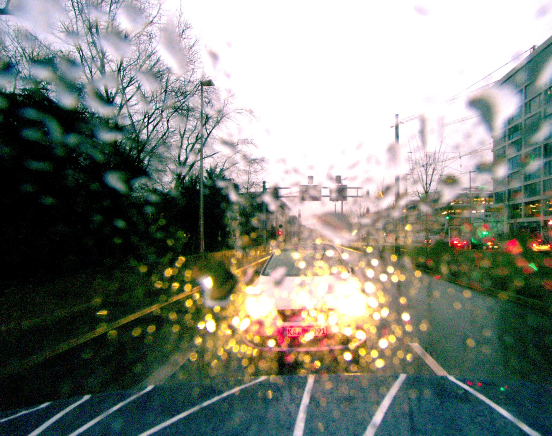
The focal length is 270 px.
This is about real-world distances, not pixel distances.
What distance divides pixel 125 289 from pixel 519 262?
17122 millimetres

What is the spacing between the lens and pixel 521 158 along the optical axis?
152 ft

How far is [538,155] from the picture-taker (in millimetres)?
42131

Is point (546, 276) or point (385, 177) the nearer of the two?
point (546, 276)

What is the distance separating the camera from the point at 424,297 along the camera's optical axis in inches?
259

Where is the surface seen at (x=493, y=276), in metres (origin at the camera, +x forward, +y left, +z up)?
(8.70, -8.02, -2.13)

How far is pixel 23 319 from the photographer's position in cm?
475

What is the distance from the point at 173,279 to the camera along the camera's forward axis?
366 inches

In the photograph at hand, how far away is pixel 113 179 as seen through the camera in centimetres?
887

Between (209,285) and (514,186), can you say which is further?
(514,186)

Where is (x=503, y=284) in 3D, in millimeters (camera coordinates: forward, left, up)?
(7225, -7005, -2028)

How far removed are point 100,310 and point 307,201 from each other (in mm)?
24290

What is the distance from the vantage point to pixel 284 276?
5555mm

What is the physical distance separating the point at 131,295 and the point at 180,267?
8.24 ft

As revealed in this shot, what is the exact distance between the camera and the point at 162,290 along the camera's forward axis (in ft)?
28.3

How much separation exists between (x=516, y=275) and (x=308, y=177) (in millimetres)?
22182

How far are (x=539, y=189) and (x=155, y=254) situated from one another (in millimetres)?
59575

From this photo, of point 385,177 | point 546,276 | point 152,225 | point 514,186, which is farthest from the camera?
point 514,186

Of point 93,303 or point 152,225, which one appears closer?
point 93,303

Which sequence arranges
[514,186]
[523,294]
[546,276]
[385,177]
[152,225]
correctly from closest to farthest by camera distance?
[523,294]
[546,276]
[152,225]
[385,177]
[514,186]

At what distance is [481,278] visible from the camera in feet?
27.4

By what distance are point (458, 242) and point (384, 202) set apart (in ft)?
61.9

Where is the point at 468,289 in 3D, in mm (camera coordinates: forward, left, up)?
(6888, -5538, -2031)
